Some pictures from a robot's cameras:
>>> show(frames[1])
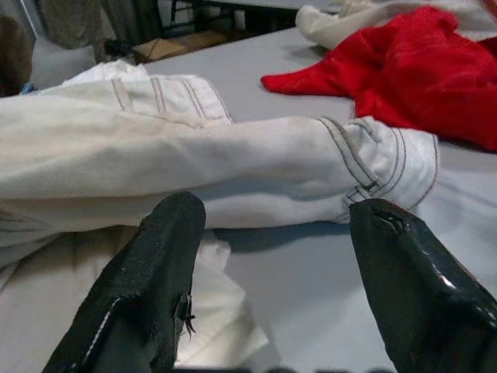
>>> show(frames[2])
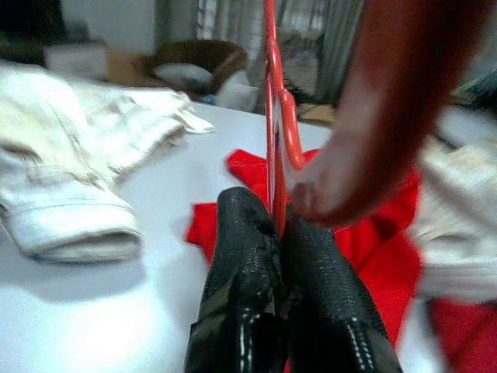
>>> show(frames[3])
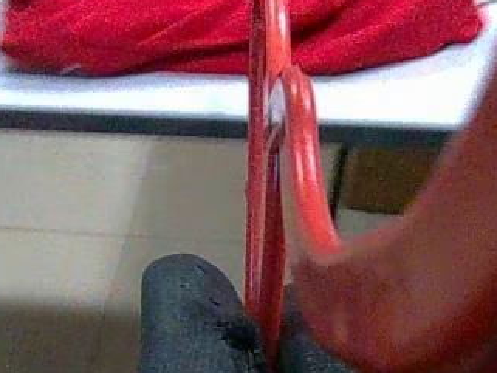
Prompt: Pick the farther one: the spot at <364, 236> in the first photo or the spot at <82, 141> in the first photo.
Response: the spot at <82, 141> in the first photo

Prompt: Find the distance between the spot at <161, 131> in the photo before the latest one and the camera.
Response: about 46.3 cm

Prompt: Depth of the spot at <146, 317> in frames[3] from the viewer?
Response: about 7.7 cm

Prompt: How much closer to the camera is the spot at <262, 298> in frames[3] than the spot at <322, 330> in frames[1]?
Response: 8.4 cm

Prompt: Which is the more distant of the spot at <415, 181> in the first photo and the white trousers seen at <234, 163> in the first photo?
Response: the spot at <415, 181> in the first photo

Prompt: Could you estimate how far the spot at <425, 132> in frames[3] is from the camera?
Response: about 35.0 cm

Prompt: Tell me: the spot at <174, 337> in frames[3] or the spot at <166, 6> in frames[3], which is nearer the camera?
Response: the spot at <174, 337> in frames[3]

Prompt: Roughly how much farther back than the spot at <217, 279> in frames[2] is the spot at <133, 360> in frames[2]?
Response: about 14.0 cm

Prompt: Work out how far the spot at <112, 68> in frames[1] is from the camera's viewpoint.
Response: about 47.9 cm

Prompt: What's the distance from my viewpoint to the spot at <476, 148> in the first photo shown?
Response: about 29.3 cm

